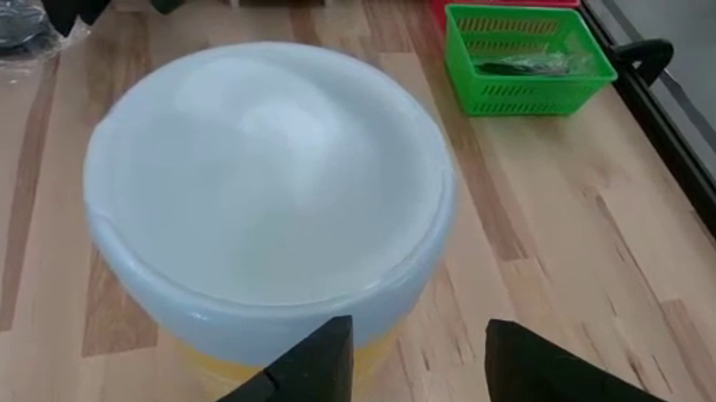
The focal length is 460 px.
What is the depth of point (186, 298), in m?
0.11
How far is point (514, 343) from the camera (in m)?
0.09
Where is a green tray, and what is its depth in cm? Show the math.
Pixel: (493, 33)
Endpoints: (446, 59), (606, 59)
Span in pixels = 606 - 446 = 160 px
Real span ≈ 16.0 cm
Depth = focal length · real span / span in pixels = 460 · 16.0 / 160 = 46.0 cm
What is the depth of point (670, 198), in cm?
44.9
